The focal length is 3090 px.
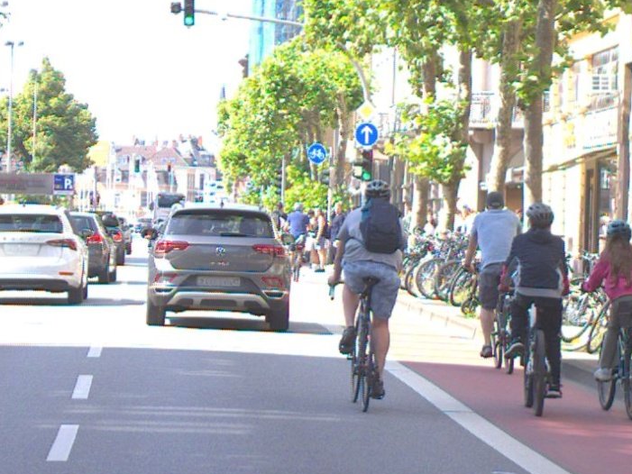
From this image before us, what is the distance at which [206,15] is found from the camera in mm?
76488

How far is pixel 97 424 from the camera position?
21351mm

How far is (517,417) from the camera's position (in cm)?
2425

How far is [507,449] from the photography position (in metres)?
20.9

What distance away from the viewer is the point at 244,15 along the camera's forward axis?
76751 millimetres
